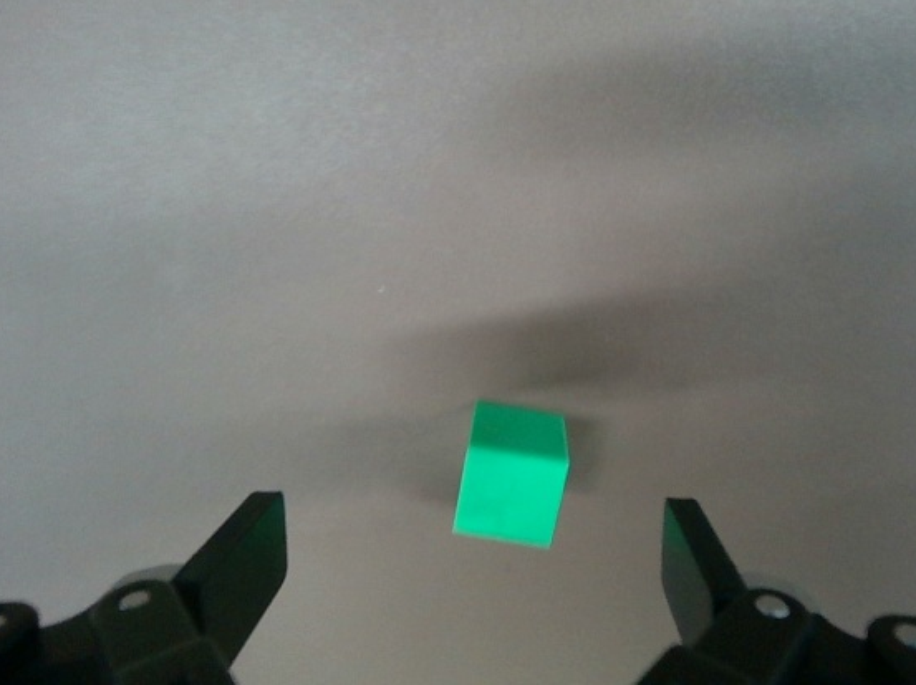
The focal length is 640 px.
Are my fingertips within 14 cm of the green block at <515, 470>? Yes or no? -> yes
